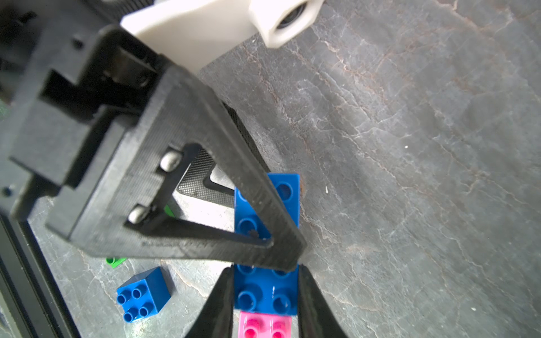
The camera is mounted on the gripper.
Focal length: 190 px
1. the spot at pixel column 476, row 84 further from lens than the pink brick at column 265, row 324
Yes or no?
Yes
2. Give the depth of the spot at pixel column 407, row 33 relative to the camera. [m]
0.152 m
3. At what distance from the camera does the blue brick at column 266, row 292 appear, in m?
0.089 m
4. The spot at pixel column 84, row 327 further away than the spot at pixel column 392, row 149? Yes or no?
Yes
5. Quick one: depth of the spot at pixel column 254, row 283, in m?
0.090 m
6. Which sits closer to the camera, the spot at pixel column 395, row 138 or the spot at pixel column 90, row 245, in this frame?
The spot at pixel column 90, row 245
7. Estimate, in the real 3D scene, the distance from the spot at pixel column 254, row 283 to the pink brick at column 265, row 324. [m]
0.023 m
